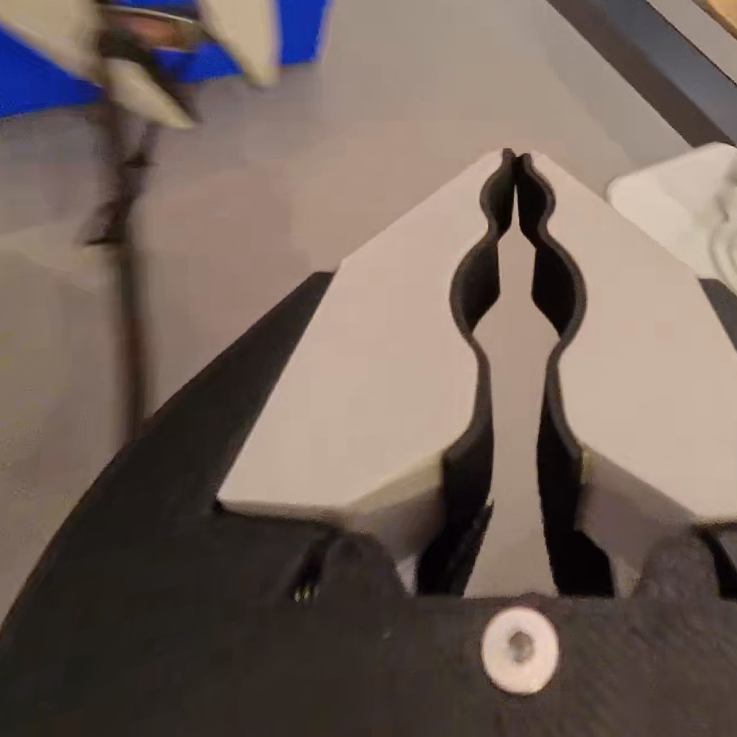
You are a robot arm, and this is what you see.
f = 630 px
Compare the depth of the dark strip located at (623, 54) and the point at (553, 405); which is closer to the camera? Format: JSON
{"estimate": "point at (553, 405)"}

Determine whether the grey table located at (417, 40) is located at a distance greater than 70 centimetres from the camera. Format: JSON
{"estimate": false}

